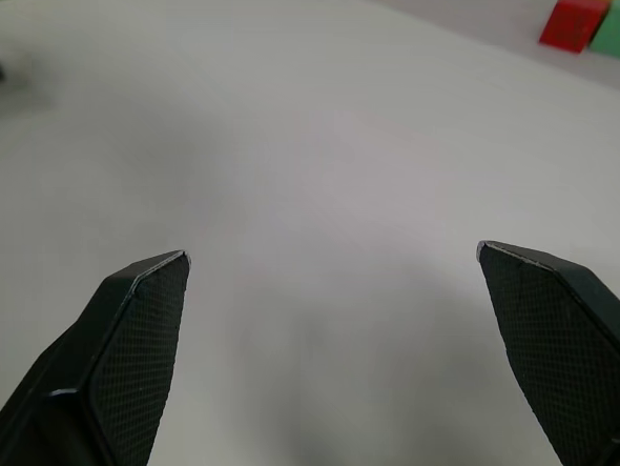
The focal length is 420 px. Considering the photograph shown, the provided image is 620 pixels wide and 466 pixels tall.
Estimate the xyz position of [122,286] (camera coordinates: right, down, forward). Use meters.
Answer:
(-0.033, 0.009, 0.071)

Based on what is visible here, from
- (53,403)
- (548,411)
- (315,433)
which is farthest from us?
(315,433)

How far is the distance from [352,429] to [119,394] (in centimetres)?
9.0

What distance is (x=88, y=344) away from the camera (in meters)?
0.060

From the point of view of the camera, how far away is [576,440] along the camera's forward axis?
0.068m

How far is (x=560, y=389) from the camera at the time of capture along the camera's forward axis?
72 mm

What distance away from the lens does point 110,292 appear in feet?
0.228

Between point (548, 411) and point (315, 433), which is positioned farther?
point (315, 433)

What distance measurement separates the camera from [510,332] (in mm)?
88

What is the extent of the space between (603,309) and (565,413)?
1.9 centimetres

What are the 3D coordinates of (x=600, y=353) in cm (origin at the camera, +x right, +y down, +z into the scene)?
(4.4, 1.8, 6.3)

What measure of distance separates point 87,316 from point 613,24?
465 millimetres

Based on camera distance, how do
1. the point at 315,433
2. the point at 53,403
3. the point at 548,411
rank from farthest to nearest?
the point at 315,433, the point at 548,411, the point at 53,403

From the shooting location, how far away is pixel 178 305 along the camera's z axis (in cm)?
9.2

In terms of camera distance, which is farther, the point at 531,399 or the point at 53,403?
the point at 531,399

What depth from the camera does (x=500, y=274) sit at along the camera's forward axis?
3.68 inches

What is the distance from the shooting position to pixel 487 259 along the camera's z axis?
0.100 metres

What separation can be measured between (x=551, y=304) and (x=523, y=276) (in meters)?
0.010

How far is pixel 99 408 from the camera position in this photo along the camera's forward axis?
5.8cm

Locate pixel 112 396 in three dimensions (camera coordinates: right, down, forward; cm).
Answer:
(-3.0, 2.5, 6.1)
